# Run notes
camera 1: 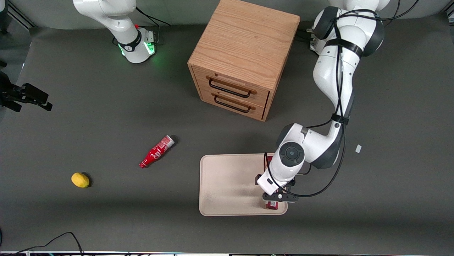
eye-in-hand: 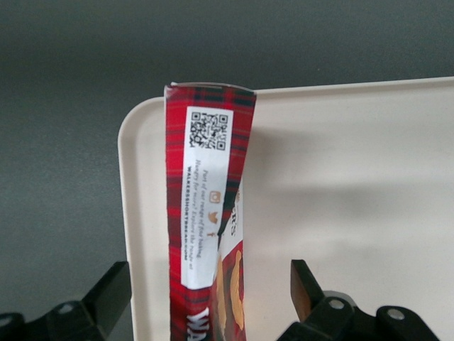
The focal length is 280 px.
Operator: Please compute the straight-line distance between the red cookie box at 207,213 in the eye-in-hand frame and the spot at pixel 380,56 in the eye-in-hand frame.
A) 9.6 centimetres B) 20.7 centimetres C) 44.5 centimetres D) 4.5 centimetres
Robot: B)
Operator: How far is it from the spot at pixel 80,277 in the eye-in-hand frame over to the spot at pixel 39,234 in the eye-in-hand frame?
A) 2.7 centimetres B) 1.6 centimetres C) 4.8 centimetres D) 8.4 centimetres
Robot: C)
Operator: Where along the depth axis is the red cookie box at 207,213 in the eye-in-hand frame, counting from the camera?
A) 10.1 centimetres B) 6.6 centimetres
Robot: A)
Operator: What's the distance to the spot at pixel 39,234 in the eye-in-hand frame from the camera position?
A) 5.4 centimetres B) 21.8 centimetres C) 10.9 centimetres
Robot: B)
